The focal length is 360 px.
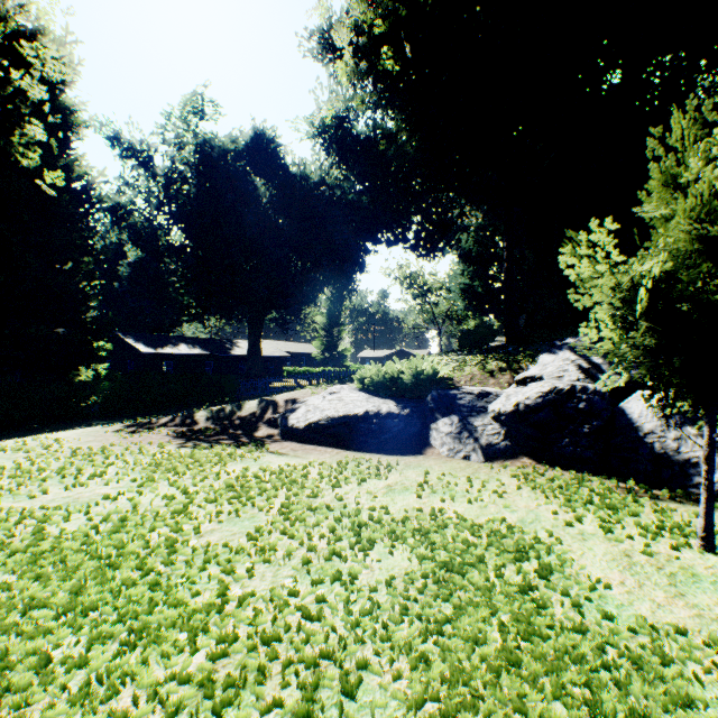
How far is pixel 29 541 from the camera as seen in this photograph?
4.01 m

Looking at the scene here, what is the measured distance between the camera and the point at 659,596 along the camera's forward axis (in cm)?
334

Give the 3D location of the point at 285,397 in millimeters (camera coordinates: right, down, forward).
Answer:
(-2559, 1348, 12500)

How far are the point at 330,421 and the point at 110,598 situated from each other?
6329 mm

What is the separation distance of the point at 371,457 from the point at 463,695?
227 inches

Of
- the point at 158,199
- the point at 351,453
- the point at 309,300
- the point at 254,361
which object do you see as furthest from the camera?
the point at 309,300

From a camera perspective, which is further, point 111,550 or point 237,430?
point 237,430

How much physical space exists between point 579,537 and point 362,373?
763cm

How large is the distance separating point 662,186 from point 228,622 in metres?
6.54

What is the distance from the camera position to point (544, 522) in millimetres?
4859

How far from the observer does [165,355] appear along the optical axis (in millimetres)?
39125

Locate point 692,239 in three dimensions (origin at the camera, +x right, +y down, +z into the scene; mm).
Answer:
(3497, -1252, 3762)

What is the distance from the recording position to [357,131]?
27.1 meters

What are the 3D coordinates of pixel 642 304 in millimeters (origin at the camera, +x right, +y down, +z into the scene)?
(2785, -535, 3529)

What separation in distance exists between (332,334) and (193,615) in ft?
233

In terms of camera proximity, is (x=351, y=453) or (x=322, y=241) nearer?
(x=351, y=453)

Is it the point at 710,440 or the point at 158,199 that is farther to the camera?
the point at 158,199

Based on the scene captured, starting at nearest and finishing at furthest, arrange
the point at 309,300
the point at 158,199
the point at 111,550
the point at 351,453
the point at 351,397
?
1. the point at 111,550
2. the point at 351,453
3. the point at 351,397
4. the point at 158,199
5. the point at 309,300

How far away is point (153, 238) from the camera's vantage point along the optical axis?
117 ft

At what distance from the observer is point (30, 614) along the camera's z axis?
293 centimetres

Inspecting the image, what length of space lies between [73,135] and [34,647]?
1173 inches

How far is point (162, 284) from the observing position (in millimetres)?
36312

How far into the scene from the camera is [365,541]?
4270 millimetres
